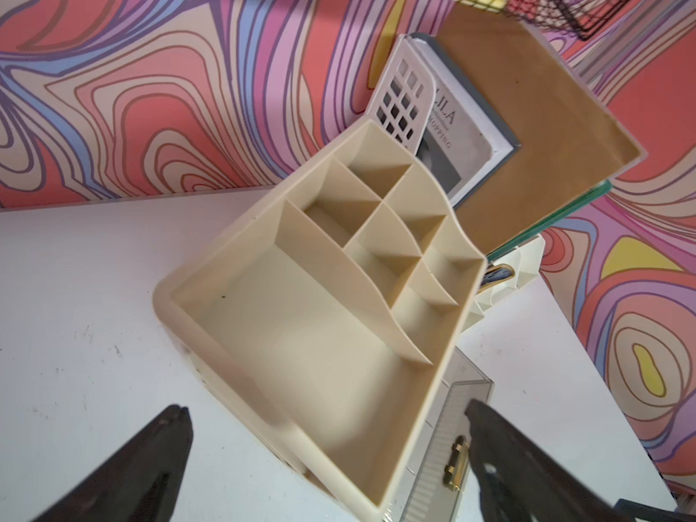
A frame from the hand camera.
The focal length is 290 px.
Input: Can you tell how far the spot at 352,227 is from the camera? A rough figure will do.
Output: Estimated at 24 cm.
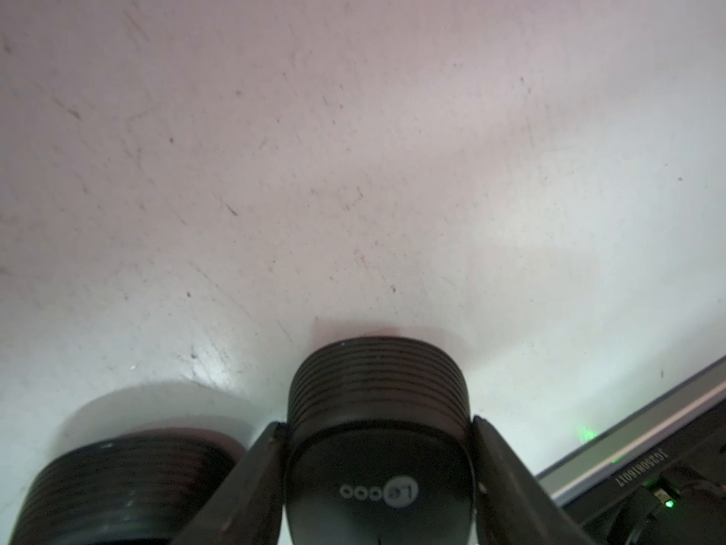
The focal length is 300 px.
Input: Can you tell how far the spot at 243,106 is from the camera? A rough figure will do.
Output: Estimated at 8 cm.
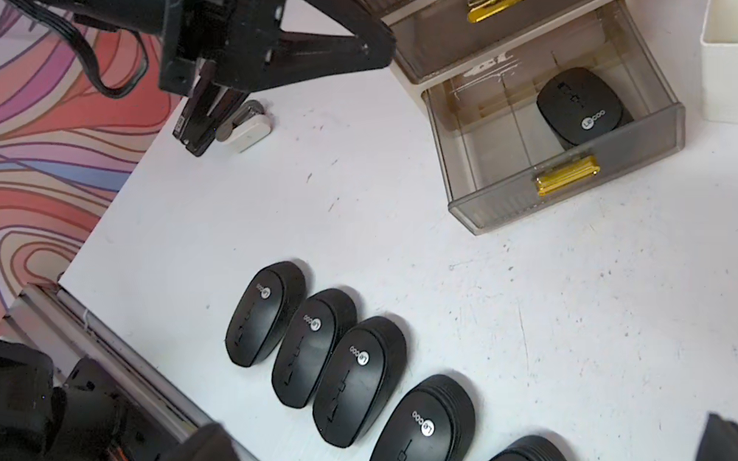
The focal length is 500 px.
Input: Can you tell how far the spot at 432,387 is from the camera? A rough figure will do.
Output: Estimated at 39 cm.
